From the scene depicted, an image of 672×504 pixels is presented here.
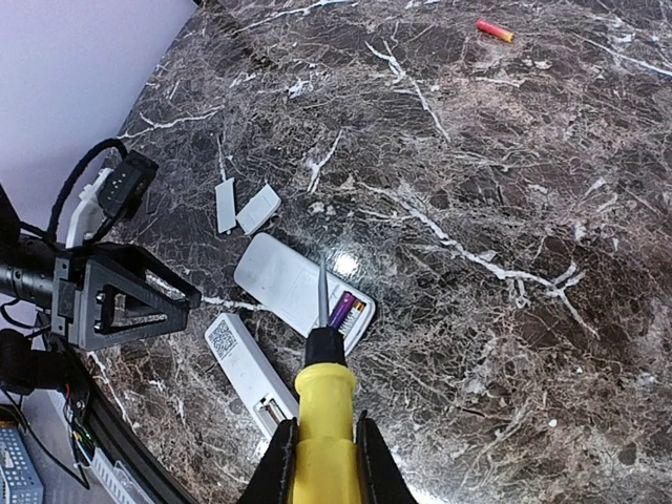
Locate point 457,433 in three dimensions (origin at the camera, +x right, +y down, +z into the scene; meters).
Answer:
(0.094, 0.129, 0.225)

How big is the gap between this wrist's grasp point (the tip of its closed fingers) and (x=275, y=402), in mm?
204

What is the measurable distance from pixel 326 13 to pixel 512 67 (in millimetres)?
262

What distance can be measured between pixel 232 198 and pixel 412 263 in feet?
0.675

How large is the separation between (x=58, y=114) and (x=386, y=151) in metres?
0.590

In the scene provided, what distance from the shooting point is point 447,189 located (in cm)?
27.7

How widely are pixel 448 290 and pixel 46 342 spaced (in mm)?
652

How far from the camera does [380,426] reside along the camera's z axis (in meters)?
0.250

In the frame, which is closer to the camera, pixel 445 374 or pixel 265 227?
pixel 445 374

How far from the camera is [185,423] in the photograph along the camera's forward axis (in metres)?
0.332

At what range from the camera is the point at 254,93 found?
0.414 meters

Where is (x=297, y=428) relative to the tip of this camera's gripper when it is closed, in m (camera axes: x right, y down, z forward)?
(-0.008, -0.006, -0.008)

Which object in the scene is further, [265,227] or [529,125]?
[265,227]

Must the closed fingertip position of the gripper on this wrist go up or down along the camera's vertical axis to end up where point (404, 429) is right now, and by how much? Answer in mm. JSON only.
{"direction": "down", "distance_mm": 80}

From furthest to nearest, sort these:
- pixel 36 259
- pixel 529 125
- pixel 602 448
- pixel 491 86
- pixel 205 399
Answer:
1. pixel 205 399
2. pixel 491 86
3. pixel 529 125
4. pixel 36 259
5. pixel 602 448

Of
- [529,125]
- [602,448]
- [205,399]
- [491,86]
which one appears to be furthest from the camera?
[205,399]

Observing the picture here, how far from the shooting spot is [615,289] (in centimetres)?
19.9

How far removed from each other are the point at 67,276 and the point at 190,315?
17.1 centimetres

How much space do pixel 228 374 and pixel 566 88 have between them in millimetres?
395

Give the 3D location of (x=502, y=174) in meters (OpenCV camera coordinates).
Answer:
(0.140, -0.062, 0.259)

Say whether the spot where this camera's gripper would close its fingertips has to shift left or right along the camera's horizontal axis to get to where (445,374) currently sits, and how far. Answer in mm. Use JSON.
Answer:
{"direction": "right", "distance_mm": 86}

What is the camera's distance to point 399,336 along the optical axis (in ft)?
0.866

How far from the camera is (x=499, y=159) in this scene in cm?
26.3

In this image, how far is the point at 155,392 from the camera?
1.186 feet

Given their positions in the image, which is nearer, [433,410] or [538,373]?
[538,373]

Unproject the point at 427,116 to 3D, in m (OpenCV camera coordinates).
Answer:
(0.092, -0.124, 0.301)

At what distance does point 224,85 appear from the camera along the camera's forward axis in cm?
45.1
